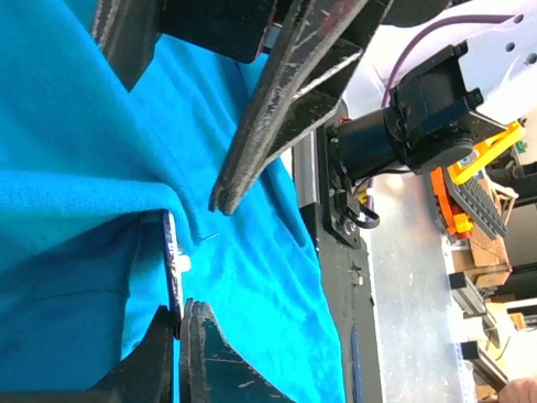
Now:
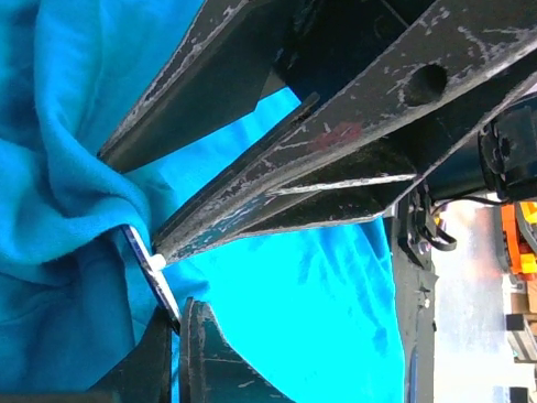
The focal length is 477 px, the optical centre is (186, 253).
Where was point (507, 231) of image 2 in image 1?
[439, 195]
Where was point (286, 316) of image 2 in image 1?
hidden
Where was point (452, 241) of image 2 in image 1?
[376, 217]
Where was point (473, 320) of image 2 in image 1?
[414, 287]
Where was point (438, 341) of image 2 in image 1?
[378, 315]
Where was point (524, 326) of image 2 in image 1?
[466, 283]
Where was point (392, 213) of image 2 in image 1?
[314, 198]
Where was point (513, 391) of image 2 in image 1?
[464, 346]
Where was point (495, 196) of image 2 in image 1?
[405, 165]
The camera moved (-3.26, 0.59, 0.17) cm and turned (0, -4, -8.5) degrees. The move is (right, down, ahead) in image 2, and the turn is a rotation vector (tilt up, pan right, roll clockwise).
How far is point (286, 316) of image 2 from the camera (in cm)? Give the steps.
Same point in image 1: hidden, so can't triangulate
Estimated depth ≈ 26.5 cm
